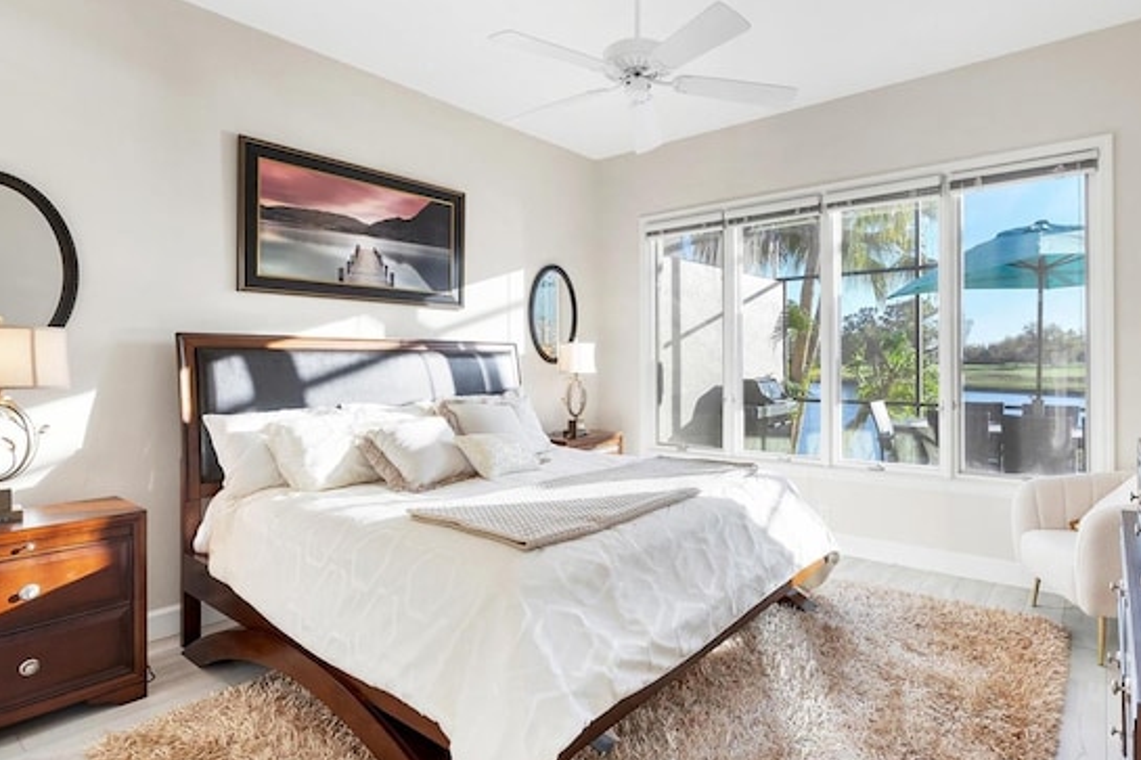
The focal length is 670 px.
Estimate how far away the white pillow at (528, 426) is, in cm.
385.5
